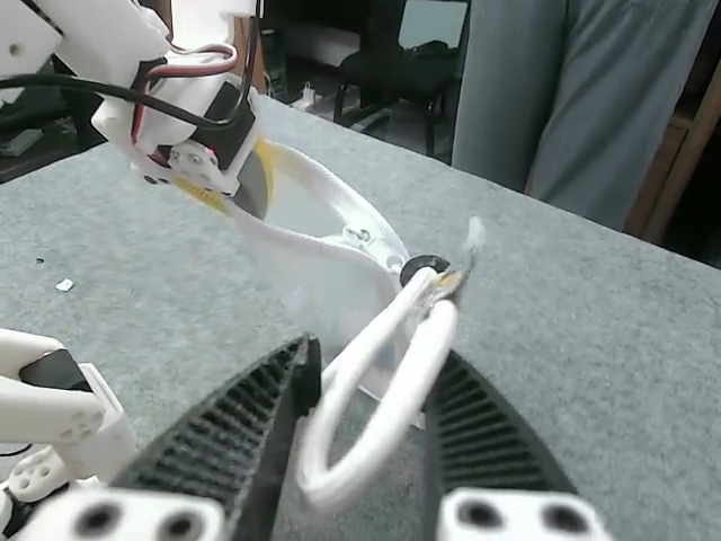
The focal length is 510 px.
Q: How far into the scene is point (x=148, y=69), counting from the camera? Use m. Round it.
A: 0.21
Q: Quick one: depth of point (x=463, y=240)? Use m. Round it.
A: 0.50
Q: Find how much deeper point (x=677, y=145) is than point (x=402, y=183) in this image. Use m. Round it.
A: 0.57
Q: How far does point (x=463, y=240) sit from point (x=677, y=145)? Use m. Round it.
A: 0.93
